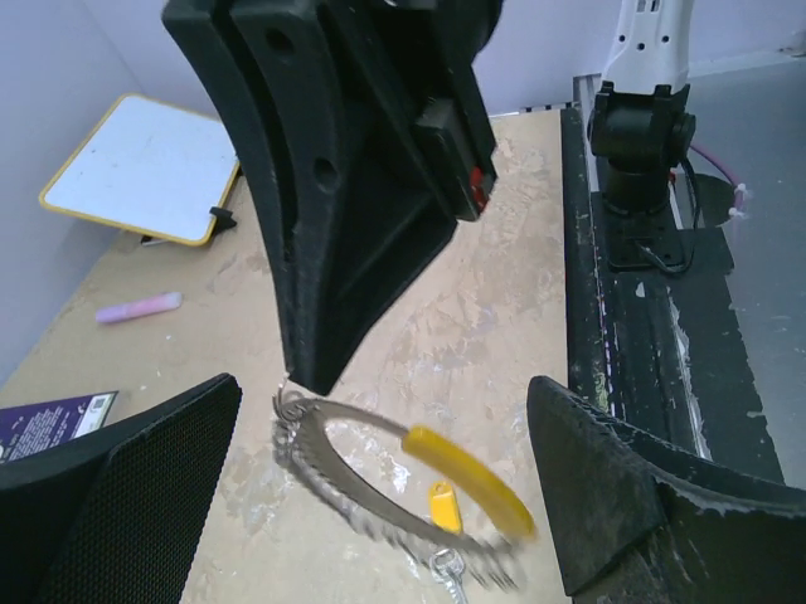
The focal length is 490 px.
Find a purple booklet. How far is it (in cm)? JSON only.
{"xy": [32, 428], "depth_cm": 54.2}
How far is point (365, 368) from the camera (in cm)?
50.6
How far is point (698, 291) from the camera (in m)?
0.458
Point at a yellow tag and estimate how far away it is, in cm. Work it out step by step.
Pixel: (446, 516)
Edge pixels: (439, 482), (448, 530)
Apparent size = √((448 − 439)² + (530 − 482)²) = 49 px
Real size ≈ 3.8 cm
Distance = focal length × real size ÷ apparent size = 490 × 3.8 ÷ 49 = 38.0 cm
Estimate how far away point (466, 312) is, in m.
0.520
